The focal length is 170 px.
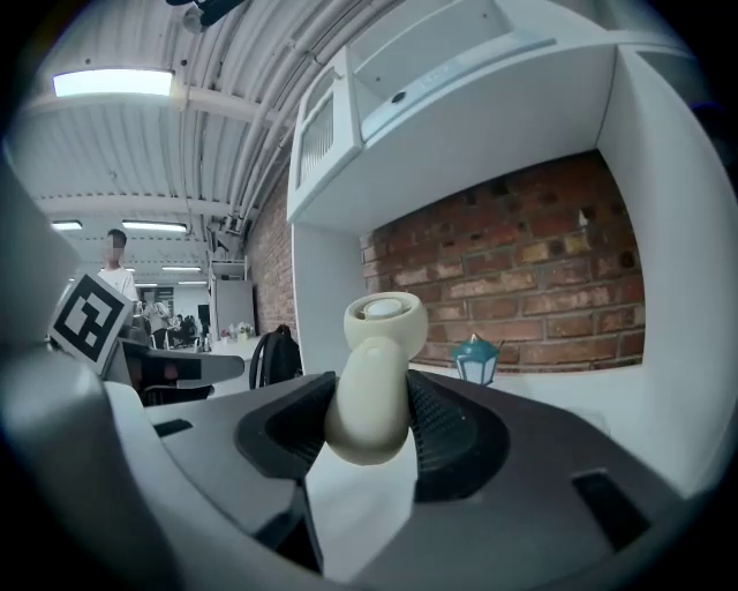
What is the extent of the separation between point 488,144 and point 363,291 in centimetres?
51.1

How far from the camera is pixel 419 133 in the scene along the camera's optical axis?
0.687 ft

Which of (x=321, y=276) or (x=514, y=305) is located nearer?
(x=514, y=305)

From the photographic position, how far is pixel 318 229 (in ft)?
1.634

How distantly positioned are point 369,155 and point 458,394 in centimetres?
33.6

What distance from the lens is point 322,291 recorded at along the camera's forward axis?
482 mm

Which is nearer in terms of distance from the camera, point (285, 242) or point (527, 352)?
point (527, 352)

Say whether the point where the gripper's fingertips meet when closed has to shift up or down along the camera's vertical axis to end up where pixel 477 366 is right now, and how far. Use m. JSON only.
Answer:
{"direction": "down", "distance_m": 0.063}

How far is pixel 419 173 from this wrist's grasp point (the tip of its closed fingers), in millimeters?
366

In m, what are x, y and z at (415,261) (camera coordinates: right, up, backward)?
(0.142, 0.091, -0.537)

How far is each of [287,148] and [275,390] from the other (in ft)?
6.895

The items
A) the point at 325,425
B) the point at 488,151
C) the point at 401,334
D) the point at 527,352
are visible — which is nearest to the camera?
the point at 325,425

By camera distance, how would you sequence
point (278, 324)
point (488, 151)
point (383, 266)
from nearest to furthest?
point (488, 151) → point (383, 266) → point (278, 324)

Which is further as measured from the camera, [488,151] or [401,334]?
[488,151]

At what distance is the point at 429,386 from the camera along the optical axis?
0.075 meters

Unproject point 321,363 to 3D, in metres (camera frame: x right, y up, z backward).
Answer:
(-0.136, -0.199, -0.446)

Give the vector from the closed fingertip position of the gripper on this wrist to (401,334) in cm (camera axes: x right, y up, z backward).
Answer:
(2.8, 2.3, -0.8)

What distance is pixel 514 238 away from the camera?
0.339m

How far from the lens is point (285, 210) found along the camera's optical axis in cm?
141.8

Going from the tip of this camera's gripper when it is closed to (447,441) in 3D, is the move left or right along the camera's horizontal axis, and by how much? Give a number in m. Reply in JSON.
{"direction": "right", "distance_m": 0.041}

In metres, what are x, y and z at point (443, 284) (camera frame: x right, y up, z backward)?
(0.206, 0.016, -0.475)

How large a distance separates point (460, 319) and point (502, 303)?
0.116 meters

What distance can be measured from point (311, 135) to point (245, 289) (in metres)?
2.470

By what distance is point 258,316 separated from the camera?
7.376 feet

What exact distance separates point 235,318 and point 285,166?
1.994 metres

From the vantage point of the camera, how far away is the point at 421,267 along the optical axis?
20.55 inches

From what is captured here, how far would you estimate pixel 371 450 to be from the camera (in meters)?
0.068
